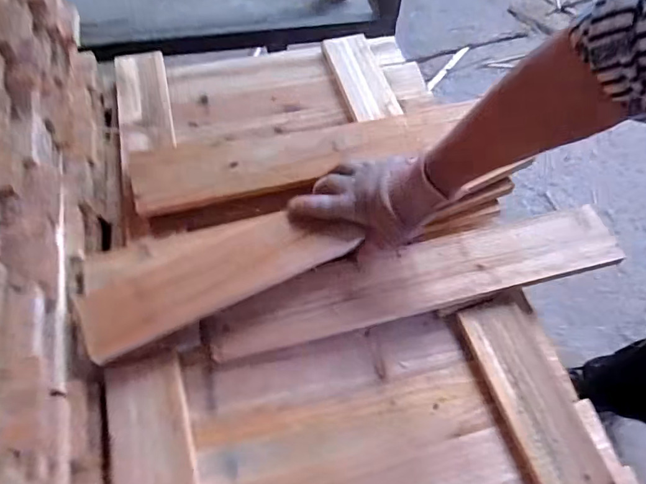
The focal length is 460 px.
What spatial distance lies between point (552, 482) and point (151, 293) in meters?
0.451

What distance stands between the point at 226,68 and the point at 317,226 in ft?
1.345

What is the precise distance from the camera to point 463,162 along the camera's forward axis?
0.420 meters

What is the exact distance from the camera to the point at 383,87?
75.0 cm

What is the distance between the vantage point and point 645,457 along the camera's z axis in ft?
2.735

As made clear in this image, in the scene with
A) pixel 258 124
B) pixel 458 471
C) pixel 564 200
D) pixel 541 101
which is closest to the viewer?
pixel 541 101

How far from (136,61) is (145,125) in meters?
0.126

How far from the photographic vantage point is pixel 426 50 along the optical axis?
1533 millimetres

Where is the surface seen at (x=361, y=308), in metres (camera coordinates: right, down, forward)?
(0.045, 0.077, 0.536)

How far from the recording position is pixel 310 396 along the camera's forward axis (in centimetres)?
51.4

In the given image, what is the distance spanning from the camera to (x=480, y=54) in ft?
5.121

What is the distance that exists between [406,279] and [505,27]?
4.873 feet

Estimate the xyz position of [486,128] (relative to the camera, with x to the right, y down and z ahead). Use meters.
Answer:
(0.143, -0.099, 0.395)

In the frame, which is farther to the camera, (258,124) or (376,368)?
(258,124)

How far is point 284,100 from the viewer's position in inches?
29.84

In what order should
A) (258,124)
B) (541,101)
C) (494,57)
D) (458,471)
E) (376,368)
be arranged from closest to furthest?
(541,101), (458,471), (376,368), (258,124), (494,57)

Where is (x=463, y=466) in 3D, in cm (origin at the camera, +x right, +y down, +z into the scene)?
(14.7, 23.6, 47.7)

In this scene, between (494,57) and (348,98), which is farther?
(494,57)

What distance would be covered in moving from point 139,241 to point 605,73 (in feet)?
1.663

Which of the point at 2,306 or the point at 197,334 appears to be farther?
the point at 197,334

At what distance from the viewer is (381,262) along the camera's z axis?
562mm

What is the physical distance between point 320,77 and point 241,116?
0.498 ft

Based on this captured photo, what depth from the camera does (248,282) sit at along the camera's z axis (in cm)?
50.9
